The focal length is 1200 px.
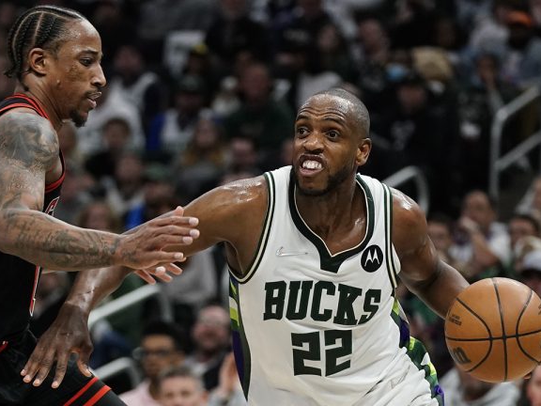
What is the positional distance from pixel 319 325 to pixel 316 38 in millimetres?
8704

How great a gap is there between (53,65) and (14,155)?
55 cm

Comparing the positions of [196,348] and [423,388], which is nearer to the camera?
[423,388]

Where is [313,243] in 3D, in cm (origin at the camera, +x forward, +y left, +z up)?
(525, -19, -18)

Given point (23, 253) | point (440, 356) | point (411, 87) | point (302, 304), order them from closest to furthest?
point (23, 253), point (302, 304), point (440, 356), point (411, 87)

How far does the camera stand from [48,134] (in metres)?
4.54

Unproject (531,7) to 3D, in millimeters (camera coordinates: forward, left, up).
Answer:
(13887, -3002, 2245)

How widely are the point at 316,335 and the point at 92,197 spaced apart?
7.02 meters

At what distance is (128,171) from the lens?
39.8 feet

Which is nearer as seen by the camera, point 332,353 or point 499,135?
point 332,353

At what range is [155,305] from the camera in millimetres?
10224

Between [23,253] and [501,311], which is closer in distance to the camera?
[23,253]

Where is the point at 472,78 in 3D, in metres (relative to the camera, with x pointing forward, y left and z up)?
(13.40, -2.25, 1.39)

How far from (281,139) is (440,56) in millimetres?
2046

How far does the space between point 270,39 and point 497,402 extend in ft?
23.6

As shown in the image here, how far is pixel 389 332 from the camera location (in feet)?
17.8

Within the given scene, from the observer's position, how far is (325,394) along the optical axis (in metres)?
5.22

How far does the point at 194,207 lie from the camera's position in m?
5.15

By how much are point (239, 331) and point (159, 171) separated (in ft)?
22.2

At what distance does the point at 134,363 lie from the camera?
9.48 meters

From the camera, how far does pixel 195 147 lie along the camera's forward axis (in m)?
12.2

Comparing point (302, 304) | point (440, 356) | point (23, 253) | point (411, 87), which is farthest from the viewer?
point (411, 87)

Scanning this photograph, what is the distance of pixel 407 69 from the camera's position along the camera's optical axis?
12737 mm
